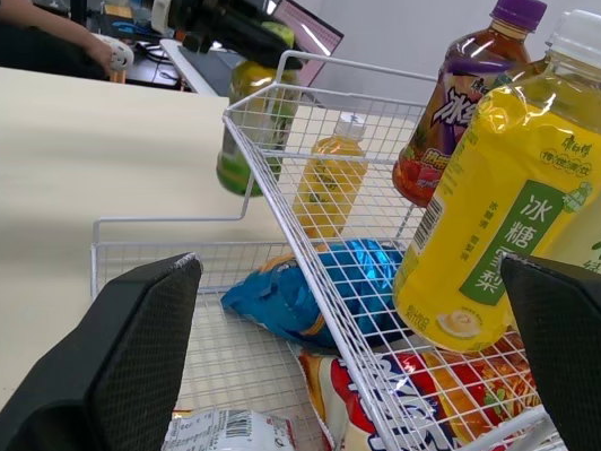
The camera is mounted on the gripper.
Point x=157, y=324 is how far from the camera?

0.076 m from the camera.

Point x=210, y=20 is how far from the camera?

0.344 m from the camera.

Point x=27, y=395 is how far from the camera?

0.058 m from the camera.

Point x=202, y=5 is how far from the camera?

0.338 m from the camera.

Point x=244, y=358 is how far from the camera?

0.394 m from the camera.

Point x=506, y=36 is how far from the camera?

0.284 m from the camera.

